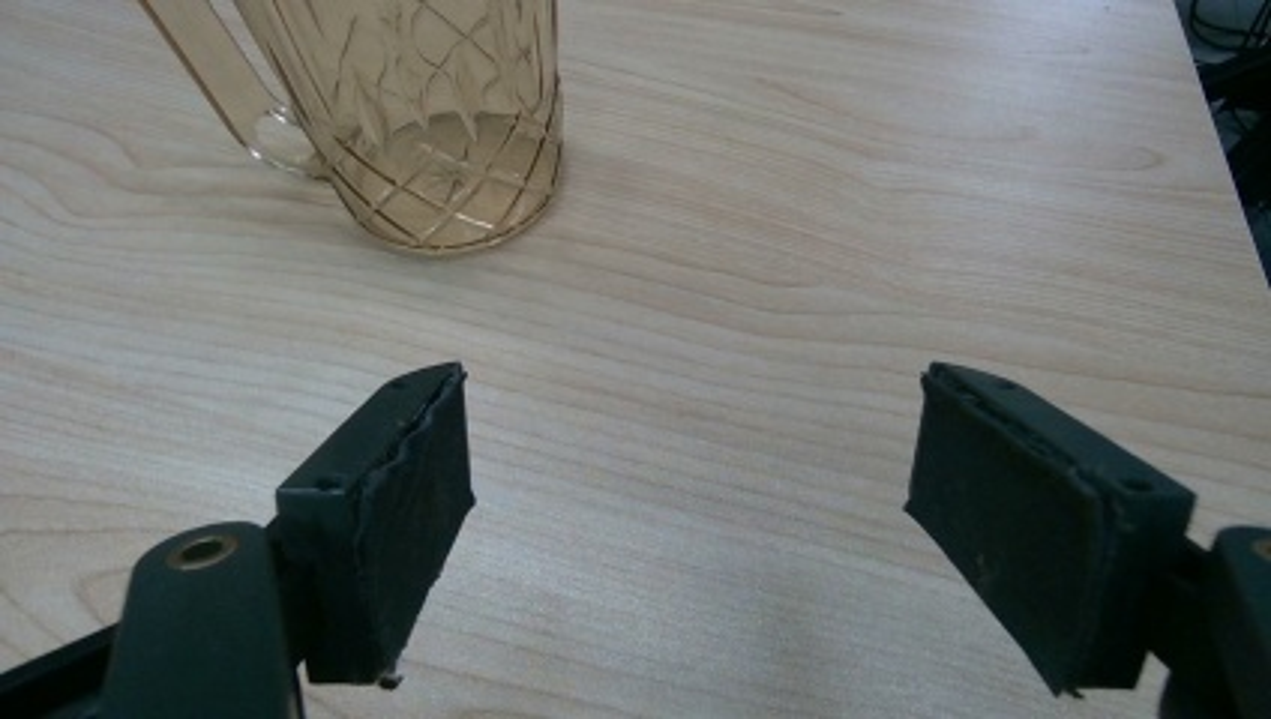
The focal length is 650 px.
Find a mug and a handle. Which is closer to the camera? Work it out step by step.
Mug: at (418, 79), depth ~ 15.2 cm
Handle: at (214, 49), depth ~ 17.9 cm
Compare the depths: 15.2 < 17.9
Closer: mug
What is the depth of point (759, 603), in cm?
13.8
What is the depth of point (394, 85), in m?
0.152
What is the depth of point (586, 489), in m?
0.152
